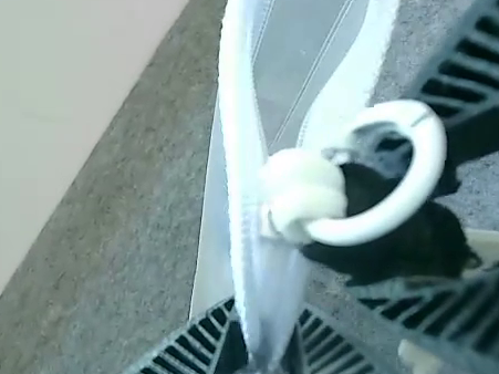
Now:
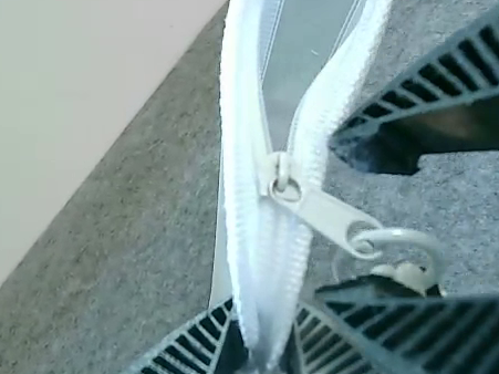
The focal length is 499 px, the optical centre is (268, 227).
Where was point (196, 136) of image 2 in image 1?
[163, 150]
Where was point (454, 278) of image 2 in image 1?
hidden
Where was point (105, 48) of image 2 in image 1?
[64, 71]
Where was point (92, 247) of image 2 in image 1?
[69, 272]
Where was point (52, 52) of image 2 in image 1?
[10, 82]
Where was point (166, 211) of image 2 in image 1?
[139, 230]
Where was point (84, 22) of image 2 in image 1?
[39, 48]
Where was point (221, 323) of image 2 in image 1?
on the gripper
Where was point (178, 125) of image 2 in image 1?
[145, 141]
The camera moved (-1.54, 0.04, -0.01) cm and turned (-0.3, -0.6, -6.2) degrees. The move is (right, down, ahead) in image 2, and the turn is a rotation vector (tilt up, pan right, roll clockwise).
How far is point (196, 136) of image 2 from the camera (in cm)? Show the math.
Match in image 1: (163, 150)
Lens distortion: small
Corrected for the turn = (163, 150) rotated by (0.3, 0.6, 6.2) degrees = (177, 137)
Disparity in x = 177 - 196 = -19 px
Pixels from centre = 177 - 268 = -91 px
Depth = (focal length * move right - pixels from centre * move ahead) / disparity = (499 * (-1.54) - (-91) * (-0.01)) / (-19) = (-768.46 - 0.91) / (-19) = -769.37 / (-19) = 40.5 cm
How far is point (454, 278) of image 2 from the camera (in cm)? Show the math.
Match in image 1: hidden, so can't triangulate
Estimated depth ≈ 24.5 cm
